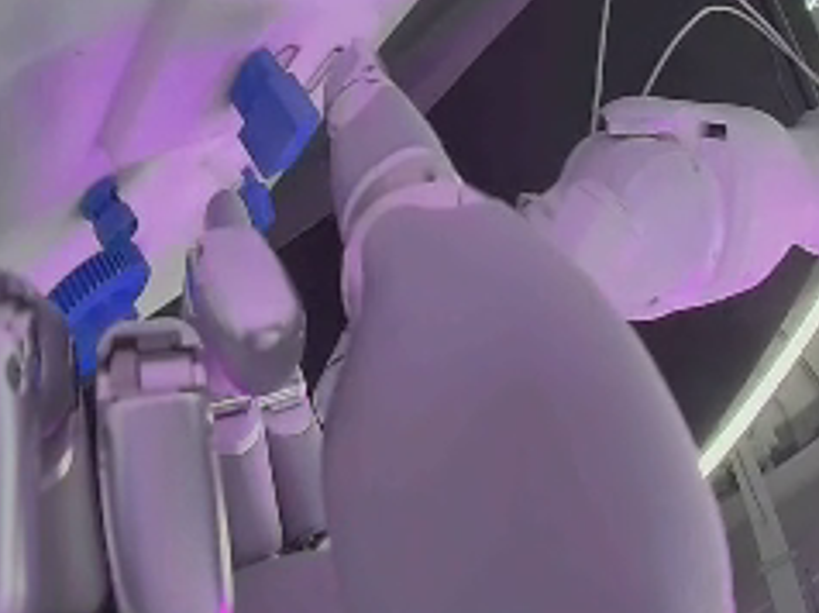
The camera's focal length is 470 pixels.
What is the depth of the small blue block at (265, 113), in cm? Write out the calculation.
True span ≈ 2.1 cm
Edges: (242, 138), (295, 84)
Span in pixels = √((295 − 242)² + (138 − 84)²) = 76 px
Depth = focal length × true span ÷ span in pixels = 470 × 2.1 ÷ 76 = 13.0 cm
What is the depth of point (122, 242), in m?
0.134
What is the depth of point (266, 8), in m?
0.123
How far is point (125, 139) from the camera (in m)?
0.113
